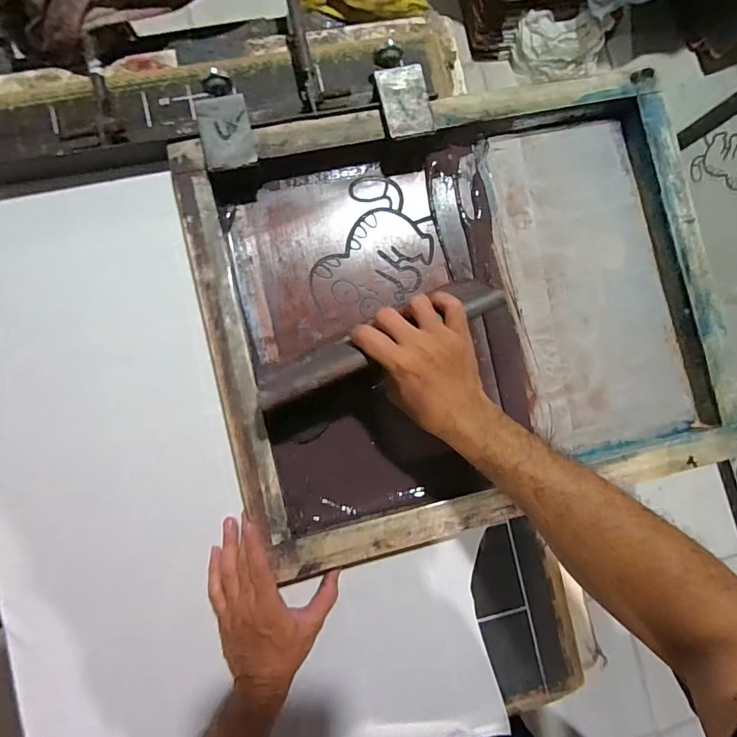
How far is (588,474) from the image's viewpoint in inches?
14.05

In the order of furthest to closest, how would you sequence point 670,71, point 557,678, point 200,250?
point 670,71 → point 557,678 → point 200,250

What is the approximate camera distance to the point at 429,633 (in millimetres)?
509

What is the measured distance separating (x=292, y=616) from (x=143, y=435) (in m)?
0.28

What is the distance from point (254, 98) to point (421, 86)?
0.627 ft

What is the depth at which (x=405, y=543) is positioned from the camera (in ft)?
1.57

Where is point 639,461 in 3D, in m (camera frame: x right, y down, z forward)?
(0.303, 0.103, 0.497)

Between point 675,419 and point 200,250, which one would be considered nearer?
point 200,250

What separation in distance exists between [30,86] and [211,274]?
30.4cm

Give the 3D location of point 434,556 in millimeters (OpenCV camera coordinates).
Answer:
(76, 215, 512)

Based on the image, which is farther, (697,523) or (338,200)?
(697,523)

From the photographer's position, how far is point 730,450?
0.51 meters

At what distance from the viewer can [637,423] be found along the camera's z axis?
0.54 m

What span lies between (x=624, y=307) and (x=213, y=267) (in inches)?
19.16

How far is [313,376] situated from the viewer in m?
0.40

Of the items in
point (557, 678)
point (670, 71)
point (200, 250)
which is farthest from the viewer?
point (670, 71)

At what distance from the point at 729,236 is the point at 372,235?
1060 mm

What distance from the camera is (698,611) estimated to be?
0.28 metres

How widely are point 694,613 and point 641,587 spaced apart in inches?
1.28

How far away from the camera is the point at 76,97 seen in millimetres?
497

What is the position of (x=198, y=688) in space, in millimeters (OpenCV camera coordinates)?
(-197, 371, 527)

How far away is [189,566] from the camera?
55.4cm

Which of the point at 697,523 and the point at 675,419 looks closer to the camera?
the point at 675,419
